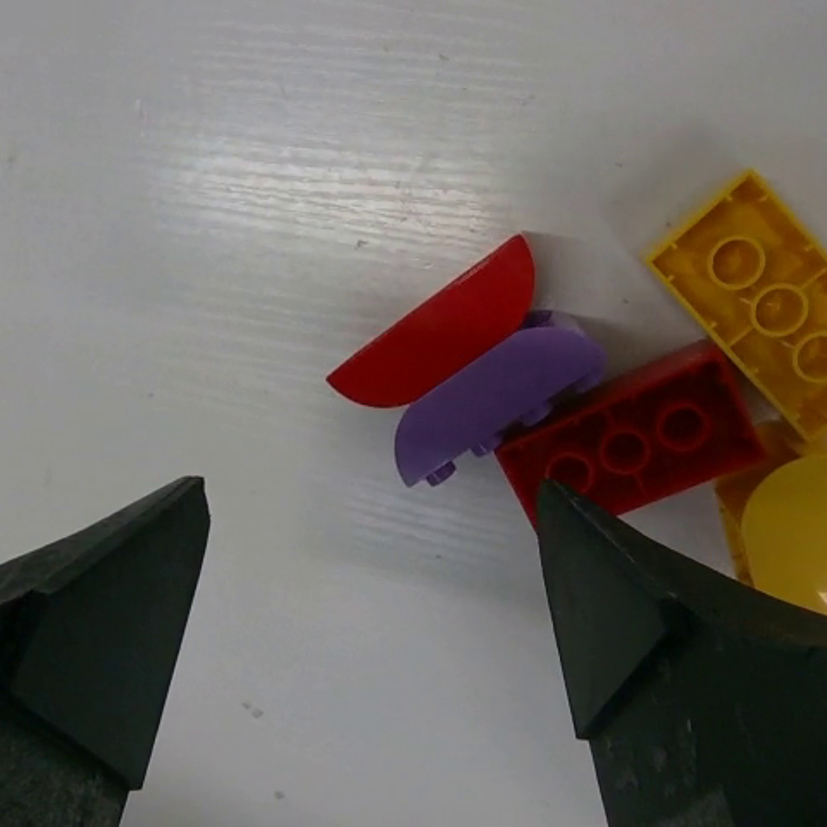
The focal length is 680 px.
Looking at the image, is the yellow studded brick seen at (777,304) situated on the gripper's left or right?
=> Right.
How far to the side of the end effector does the red studded brick seen at (631,445) lie, in cm?
=> Right by 6.9cm.
Forward gap along the gripper's pointing direction between gripper tips and the yellow studded brick seen at (777,304), in cm?
=> 4.6cm.
What forward distance along the tool axis separates the fingertips from the red studded brick seen at (631,445), in cm?
=> 2.9cm.
